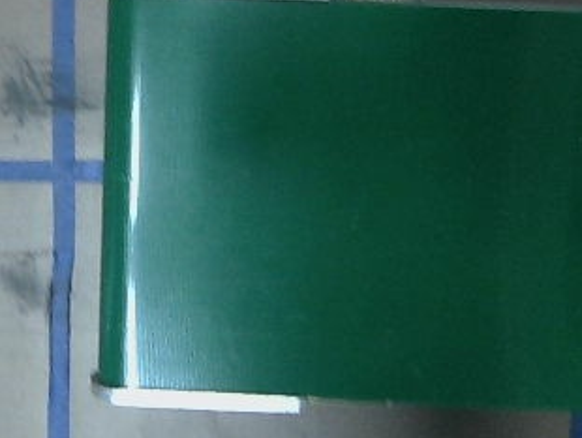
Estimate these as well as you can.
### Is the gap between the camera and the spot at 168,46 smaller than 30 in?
Yes.

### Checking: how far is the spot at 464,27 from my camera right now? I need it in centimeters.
Somewhere near 29.6 cm.

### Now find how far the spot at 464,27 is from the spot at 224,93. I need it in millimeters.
About 85 mm, straight-line.

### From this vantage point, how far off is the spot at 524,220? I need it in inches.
That's 12.2 in.

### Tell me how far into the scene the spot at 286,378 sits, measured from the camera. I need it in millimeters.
The depth is 313 mm.

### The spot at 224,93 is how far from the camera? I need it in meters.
It's about 0.297 m away.

